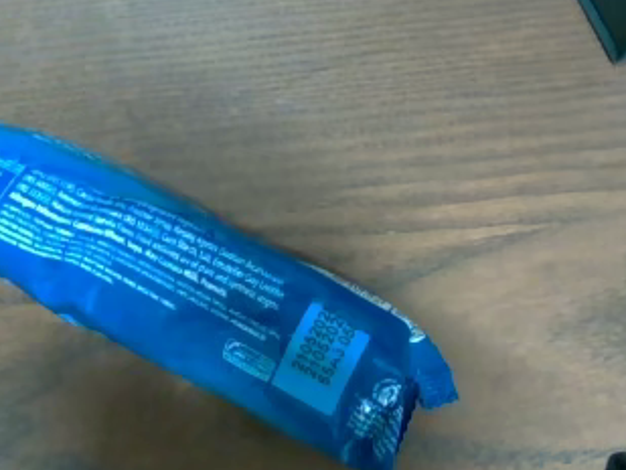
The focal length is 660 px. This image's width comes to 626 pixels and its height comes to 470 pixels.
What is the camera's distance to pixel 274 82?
0.811 feet

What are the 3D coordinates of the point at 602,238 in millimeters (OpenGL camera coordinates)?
(97, -1, -225)

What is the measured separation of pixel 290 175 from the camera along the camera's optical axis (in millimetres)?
230

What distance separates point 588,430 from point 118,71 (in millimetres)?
202

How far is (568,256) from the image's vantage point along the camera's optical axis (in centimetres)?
22.1

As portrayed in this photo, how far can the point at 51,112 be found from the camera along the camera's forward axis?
238 mm

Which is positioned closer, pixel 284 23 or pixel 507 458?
pixel 507 458

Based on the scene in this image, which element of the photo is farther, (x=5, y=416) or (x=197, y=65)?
(x=197, y=65)

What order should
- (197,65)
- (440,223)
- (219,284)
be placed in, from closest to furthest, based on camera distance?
(219,284) → (440,223) → (197,65)

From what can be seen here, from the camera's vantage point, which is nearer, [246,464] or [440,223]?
[246,464]

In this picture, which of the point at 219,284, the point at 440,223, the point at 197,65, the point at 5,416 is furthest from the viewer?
the point at 197,65

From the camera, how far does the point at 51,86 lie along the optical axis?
24.3 centimetres

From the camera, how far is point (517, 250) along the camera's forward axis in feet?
0.726

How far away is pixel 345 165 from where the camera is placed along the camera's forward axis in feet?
0.764

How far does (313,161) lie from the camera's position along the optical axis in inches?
9.18

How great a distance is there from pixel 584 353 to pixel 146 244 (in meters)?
0.137

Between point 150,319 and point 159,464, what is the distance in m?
0.046

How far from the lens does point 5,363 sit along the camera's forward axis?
0.197m

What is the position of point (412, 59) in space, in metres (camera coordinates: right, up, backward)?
(0.037, 0.067, -0.255)

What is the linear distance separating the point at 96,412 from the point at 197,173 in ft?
0.284

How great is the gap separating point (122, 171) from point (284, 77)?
0.276 feet

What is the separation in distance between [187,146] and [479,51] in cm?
11.8

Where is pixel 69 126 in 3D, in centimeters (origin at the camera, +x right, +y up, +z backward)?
(-8.8, 3.9, -23.5)
